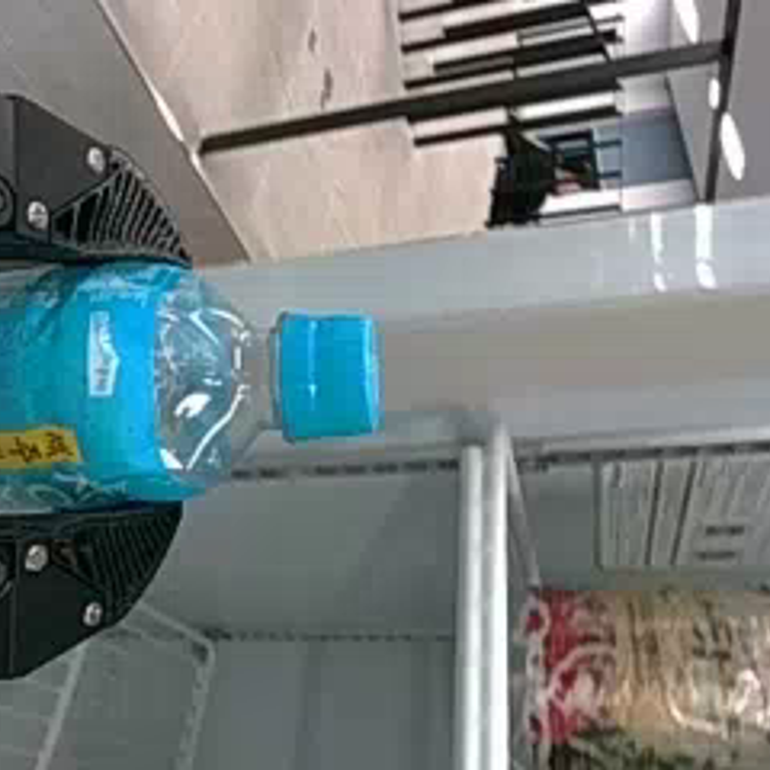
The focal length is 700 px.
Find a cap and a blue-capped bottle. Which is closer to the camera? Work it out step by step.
Cap: pixel (328, 344), depth ≈ 16.7 cm
Blue-capped bottle: pixel (56, 389), depth ≈ 14.4 cm
Depths: 14.4 < 16.7
Closer: blue-capped bottle
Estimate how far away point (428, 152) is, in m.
3.11
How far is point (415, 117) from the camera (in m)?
1.15
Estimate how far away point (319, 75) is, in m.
1.78
